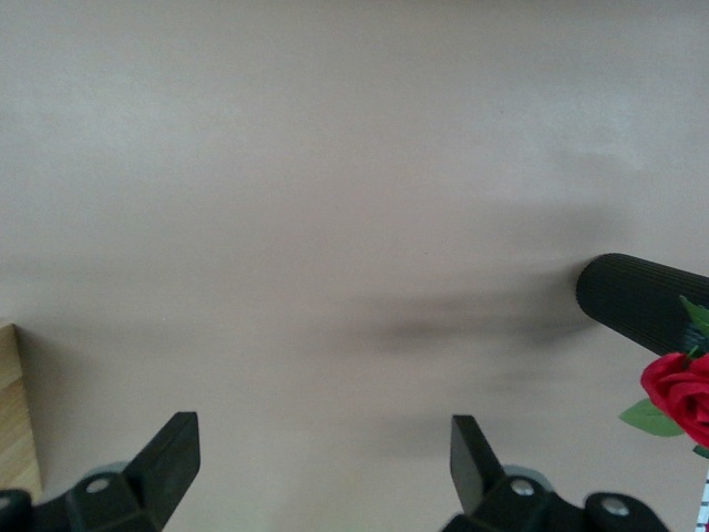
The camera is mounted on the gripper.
Q1. Please identify which of the surface at (296,348) and the red rose at (676,388) is nearest the camera.
A1. The red rose at (676,388)

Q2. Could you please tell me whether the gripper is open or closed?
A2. The gripper is open, with its two jaws well apart.

Q3. State how much farther from the camera the surface at (562,310) is than the surface at (58,92). (Unit: millimetres)
A3. 86 mm

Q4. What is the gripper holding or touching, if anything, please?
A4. Nothing that can be seen

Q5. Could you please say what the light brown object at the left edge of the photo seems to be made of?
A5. It seems to be made of wood, as a grain pattern is visible.

